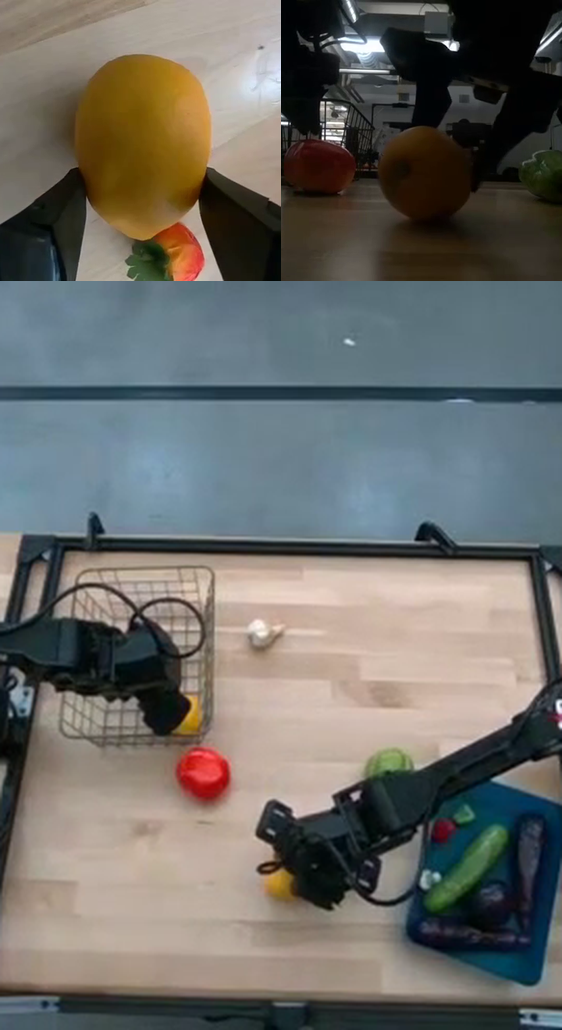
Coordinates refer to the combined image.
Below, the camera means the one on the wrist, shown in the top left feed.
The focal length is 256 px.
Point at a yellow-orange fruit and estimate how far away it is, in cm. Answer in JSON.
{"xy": [144, 140], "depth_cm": 8.3}
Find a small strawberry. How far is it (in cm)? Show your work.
Location: (173, 251)
Edge pixels: (133, 251), (201, 251)
Span in pixels = 201 − 133 = 68 px
True span ≈ 3.5 cm
Depth = focal length × true span / span in pixels = 256 × 3.5 / 68 = 13.2 cm
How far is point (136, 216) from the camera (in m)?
0.092
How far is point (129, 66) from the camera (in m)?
0.089
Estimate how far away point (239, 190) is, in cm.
8.4
